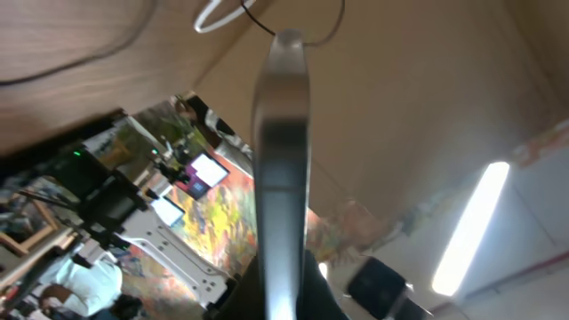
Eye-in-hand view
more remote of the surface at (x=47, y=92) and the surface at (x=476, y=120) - The surface at (x=476, y=120).
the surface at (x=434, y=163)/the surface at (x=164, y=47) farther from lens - The surface at (x=434, y=163).
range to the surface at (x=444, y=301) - 216.1 cm.
